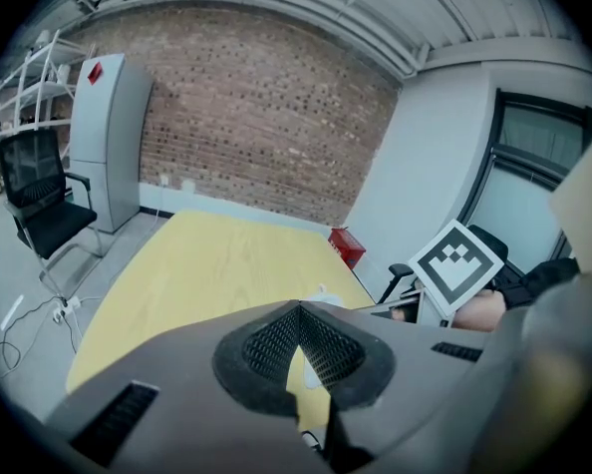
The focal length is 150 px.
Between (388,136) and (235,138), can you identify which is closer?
(235,138)

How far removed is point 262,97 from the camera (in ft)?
3.39

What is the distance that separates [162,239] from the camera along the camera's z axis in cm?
30.6

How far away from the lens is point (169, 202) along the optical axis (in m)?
1.33

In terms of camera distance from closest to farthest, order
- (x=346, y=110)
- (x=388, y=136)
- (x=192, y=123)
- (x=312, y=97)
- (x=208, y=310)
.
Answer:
(x=208, y=310)
(x=192, y=123)
(x=312, y=97)
(x=346, y=110)
(x=388, y=136)

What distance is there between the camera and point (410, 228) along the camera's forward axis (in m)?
1.14

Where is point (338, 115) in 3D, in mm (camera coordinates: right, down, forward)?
(442, -1256, 1250)

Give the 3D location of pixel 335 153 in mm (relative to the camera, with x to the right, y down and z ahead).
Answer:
(434, -916, 1478)

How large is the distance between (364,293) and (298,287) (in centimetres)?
20.3

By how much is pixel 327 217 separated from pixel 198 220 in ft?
5.42

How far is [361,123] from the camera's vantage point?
1.33 m

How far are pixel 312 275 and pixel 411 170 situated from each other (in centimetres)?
148.5

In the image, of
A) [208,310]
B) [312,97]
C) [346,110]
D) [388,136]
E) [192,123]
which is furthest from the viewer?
[388,136]

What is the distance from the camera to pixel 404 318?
0.382 feet

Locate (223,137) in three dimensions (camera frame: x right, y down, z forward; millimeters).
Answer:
(-681, -927, 1158)

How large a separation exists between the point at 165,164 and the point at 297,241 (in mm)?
1612

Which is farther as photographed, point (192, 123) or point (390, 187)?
point (390, 187)

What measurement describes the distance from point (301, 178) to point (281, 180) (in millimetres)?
220

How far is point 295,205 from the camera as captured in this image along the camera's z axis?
5.635 feet

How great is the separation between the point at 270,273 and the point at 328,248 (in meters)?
0.29

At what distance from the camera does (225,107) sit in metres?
1.01

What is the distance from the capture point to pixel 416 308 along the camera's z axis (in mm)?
111

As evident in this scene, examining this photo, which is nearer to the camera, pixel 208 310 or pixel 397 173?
pixel 208 310
